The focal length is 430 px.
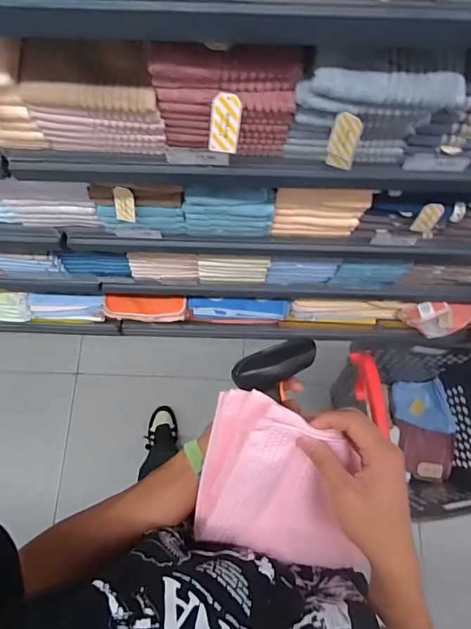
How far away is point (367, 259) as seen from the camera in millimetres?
1058

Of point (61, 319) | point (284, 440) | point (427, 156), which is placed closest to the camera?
point (284, 440)

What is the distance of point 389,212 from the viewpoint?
2.855 feet

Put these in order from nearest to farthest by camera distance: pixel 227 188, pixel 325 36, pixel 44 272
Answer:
pixel 325 36 → pixel 227 188 → pixel 44 272

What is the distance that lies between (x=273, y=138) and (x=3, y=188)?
57.1 cm

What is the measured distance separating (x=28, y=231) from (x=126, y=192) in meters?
0.31

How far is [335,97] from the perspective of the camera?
558 millimetres

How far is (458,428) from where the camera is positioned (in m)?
1.29

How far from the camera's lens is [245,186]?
0.81m

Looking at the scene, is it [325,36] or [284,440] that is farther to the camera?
[325,36]

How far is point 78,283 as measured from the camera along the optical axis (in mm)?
1275

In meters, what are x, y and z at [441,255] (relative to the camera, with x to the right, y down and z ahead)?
(0.496, -0.141, 1.034)

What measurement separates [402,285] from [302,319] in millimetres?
344

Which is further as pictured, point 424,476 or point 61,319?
point 61,319

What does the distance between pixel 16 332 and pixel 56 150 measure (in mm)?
1051

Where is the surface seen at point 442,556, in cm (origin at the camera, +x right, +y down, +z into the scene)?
(84.3, 98.6, 175.2)

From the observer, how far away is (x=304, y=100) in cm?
57.6

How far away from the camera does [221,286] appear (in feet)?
4.16

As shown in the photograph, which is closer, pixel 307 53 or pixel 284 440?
pixel 284 440

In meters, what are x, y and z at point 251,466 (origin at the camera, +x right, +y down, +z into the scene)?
(0.014, 0.139, 0.394)

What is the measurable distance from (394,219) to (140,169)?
1.692 feet

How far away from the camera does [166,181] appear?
0.80 meters

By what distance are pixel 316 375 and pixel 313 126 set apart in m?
0.94
